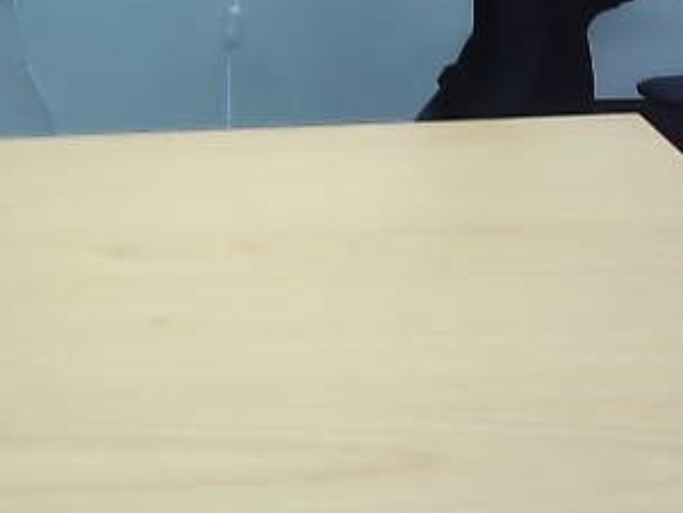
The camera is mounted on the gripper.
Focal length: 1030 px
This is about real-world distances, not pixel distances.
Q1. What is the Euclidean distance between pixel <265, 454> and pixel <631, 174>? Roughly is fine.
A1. The 3D distance between pixel <265, 454> and pixel <631, 174> comes to 0.36 m.

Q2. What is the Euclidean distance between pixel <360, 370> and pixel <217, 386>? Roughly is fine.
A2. The 3D distance between pixel <360, 370> and pixel <217, 386> comes to 0.06 m.

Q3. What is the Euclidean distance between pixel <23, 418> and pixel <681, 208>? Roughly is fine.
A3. The 3D distance between pixel <23, 418> and pixel <681, 208> comes to 0.40 m.

